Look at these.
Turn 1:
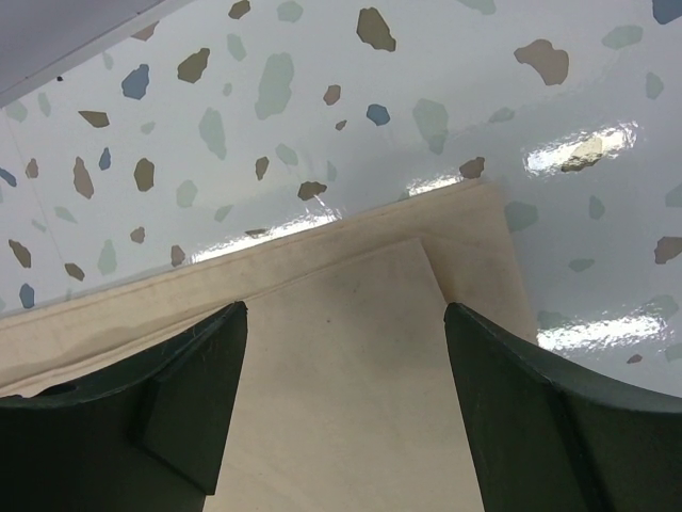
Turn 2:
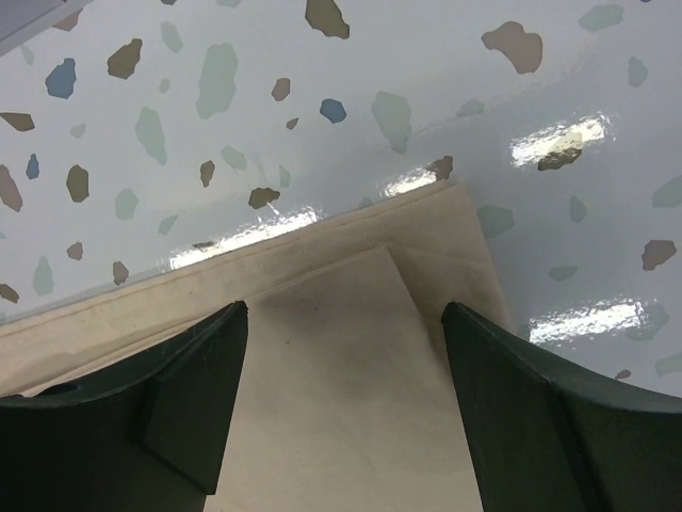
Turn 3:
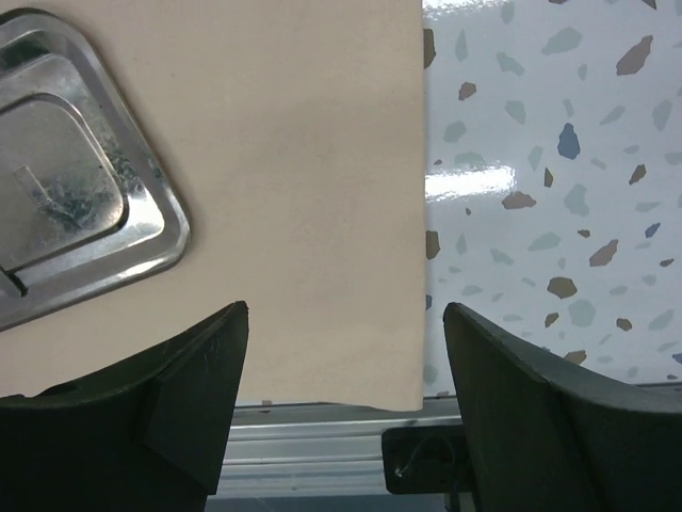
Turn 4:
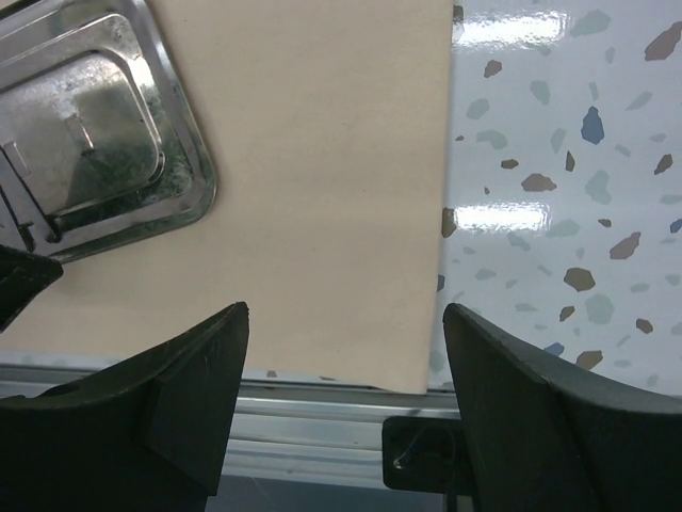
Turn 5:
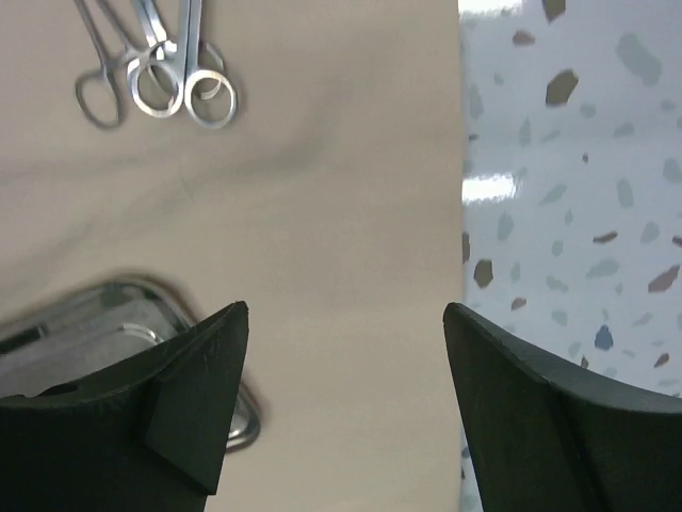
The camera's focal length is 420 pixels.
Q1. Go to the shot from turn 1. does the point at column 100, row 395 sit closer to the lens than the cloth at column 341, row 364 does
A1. Yes

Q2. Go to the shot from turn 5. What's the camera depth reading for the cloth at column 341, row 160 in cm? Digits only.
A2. 23.5

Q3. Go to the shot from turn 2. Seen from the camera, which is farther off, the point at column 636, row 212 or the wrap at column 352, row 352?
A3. wrap at column 352, row 352

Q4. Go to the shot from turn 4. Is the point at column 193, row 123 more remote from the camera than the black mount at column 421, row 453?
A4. No

